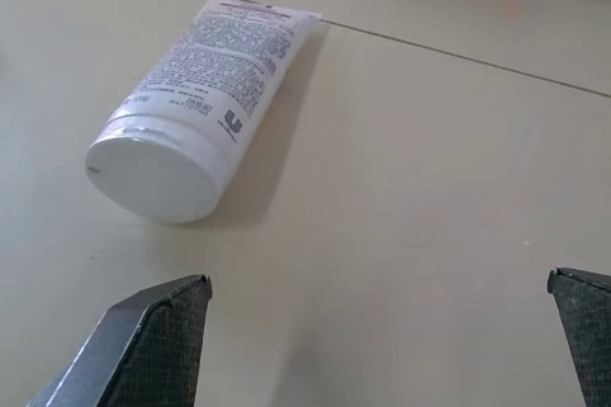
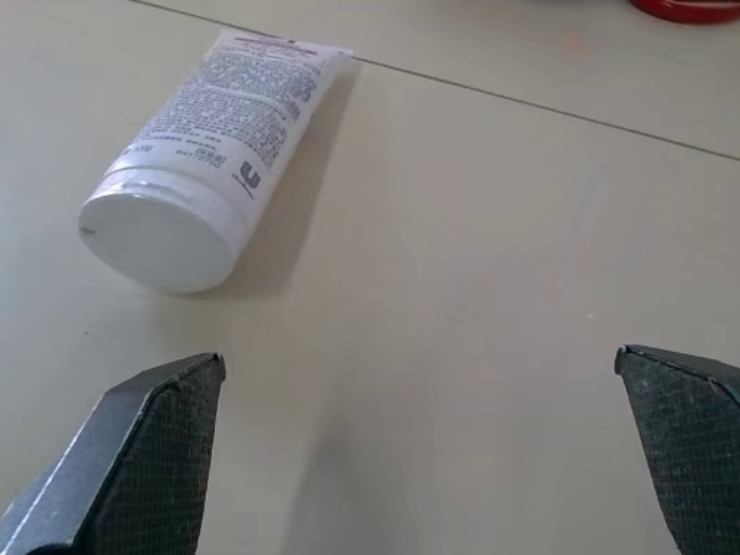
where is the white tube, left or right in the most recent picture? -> left
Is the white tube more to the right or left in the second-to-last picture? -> left
